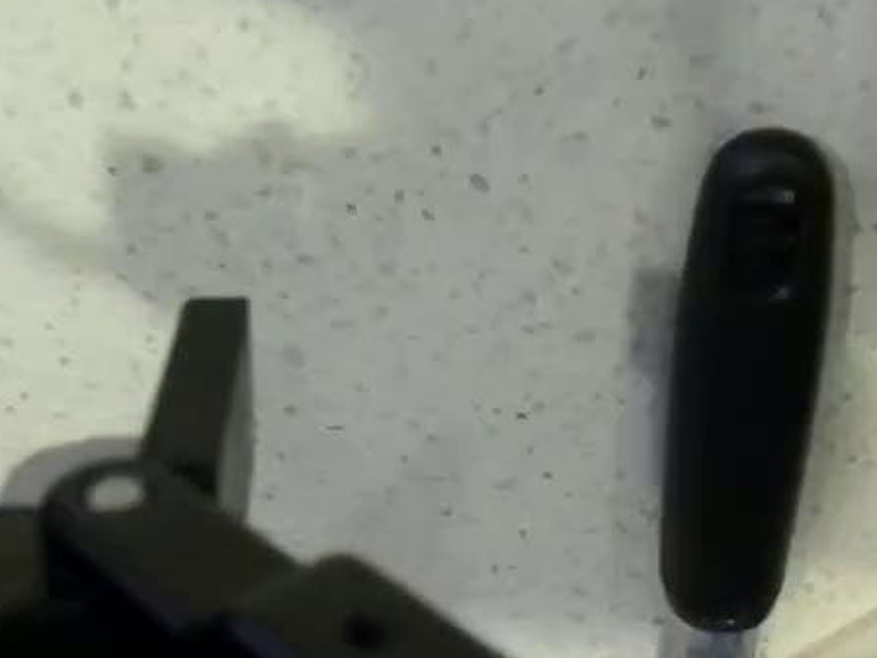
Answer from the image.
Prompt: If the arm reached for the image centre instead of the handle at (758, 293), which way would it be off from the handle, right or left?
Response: left

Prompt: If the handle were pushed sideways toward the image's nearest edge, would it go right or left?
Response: right

